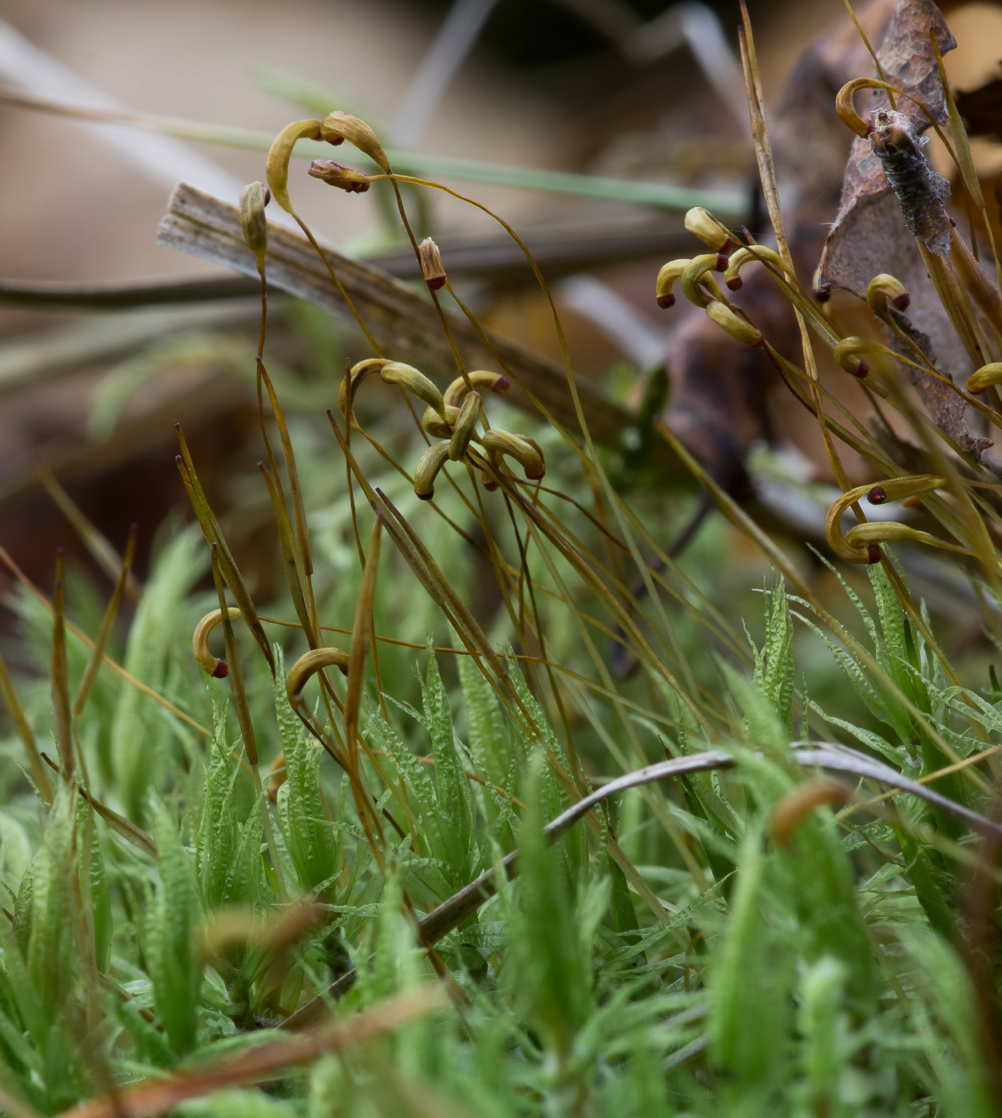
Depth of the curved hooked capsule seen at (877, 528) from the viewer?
about 38 millimetres
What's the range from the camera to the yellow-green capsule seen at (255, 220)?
about 38 millimetres
